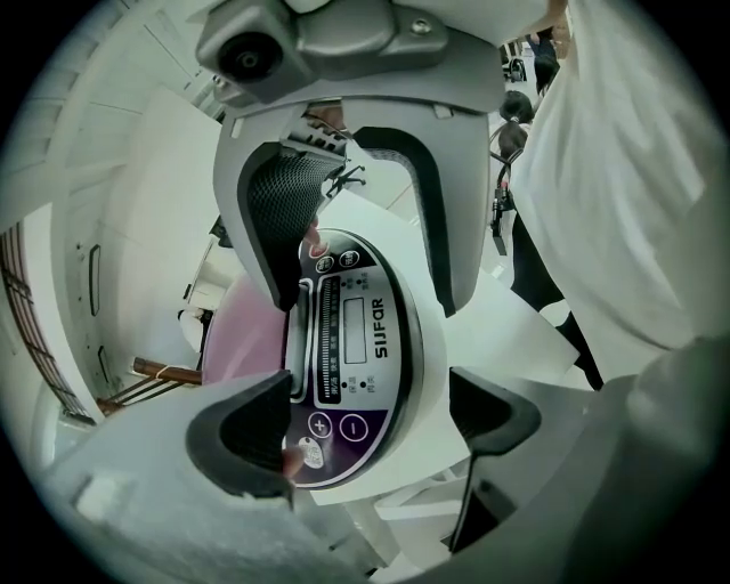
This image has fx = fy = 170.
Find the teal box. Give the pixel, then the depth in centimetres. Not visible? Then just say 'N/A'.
N/A
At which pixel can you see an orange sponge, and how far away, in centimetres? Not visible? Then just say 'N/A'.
N/A
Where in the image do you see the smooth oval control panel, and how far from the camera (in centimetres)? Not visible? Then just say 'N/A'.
(359, 355), 9.3 cm
